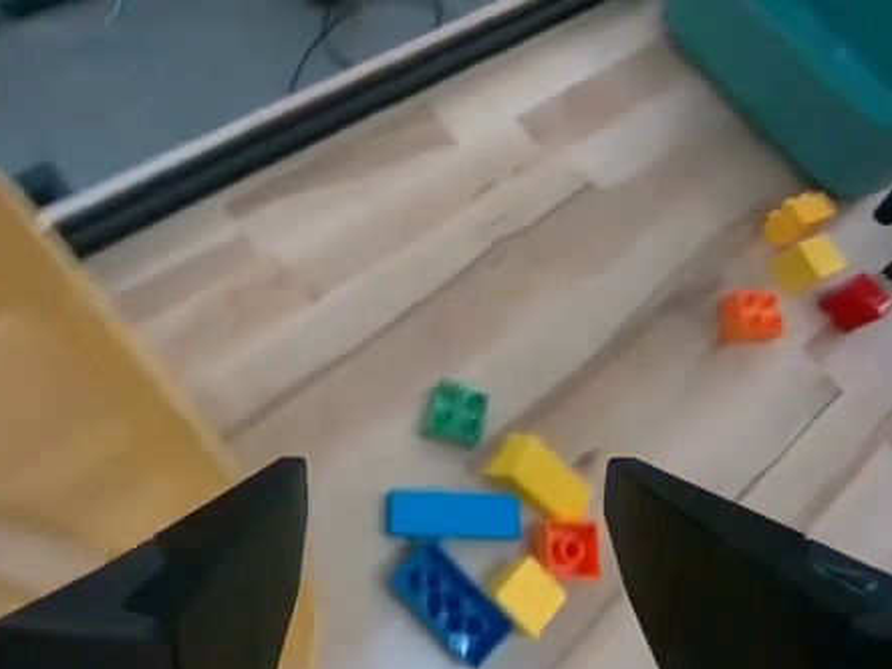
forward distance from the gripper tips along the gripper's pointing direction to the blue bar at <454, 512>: 220 millimeters
